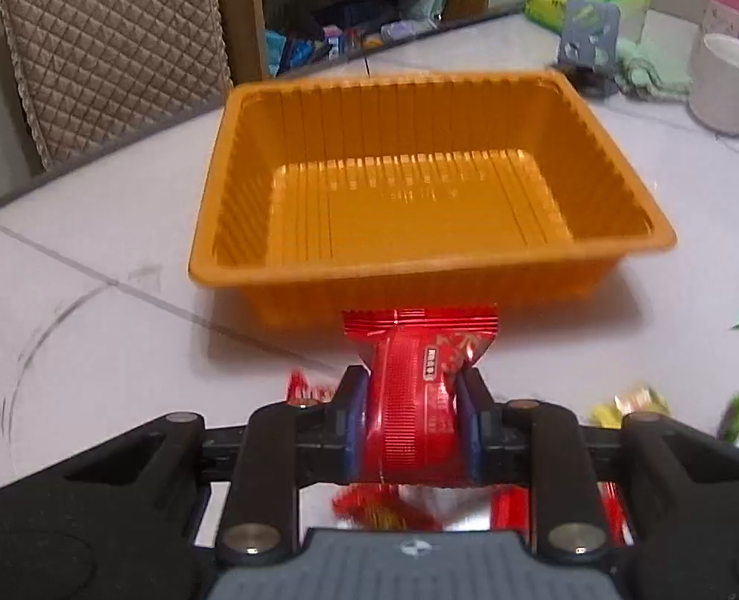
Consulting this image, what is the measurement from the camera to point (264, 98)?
0.414m

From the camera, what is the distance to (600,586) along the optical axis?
0.052 metres

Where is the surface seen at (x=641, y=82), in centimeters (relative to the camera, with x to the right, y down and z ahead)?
(28.4, -22.6, 50.1)

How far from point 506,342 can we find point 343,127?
21.9 centimetres

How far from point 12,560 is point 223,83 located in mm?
1162

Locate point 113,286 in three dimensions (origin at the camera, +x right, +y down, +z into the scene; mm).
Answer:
(-183, -6, 369)

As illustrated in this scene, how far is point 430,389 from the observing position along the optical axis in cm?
14.8

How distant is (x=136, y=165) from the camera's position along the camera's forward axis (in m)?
0.463

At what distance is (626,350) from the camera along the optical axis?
32.2 cm

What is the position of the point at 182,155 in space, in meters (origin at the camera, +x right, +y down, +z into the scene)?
(-0.169, -0.126, 0.468)

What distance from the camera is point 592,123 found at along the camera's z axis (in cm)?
37.1

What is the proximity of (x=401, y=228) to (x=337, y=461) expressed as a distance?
31.1 centimetres

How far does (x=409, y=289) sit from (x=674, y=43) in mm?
629

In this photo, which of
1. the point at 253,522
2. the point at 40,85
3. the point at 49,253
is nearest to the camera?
the point at 253,522

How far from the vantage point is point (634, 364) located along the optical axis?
316 mm

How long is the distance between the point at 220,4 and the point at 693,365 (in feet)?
3.451

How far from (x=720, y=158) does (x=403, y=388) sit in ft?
1.579

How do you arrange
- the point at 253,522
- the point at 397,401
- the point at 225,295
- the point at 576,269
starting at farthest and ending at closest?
the point at 225,295
the point at 576,269
the point at 397,401
the point at 253,522

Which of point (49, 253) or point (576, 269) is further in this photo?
point (49, 253)

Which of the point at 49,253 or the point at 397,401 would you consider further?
the point at 49,253

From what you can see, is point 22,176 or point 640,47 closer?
point 640,47

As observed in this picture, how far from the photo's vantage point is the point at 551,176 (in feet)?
1.375

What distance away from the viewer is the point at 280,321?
34.3 centimetres
